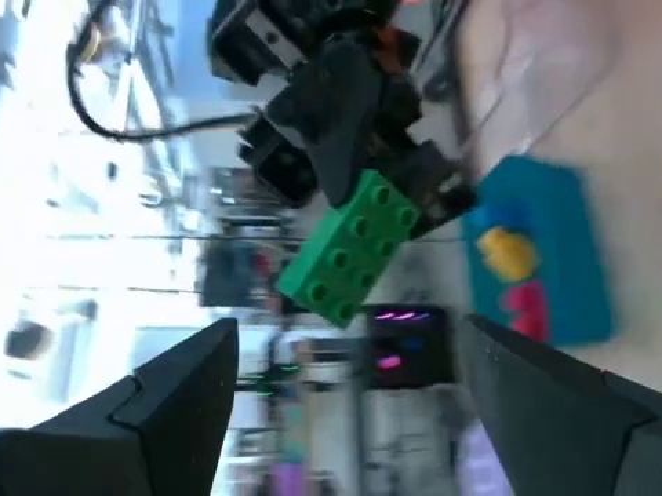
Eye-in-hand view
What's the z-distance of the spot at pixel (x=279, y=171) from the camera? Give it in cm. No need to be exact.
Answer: about 28 centimetres
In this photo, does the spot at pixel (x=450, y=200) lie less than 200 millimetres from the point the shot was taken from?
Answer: no
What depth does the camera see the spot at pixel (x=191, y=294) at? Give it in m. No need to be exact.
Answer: about 3.17 metres
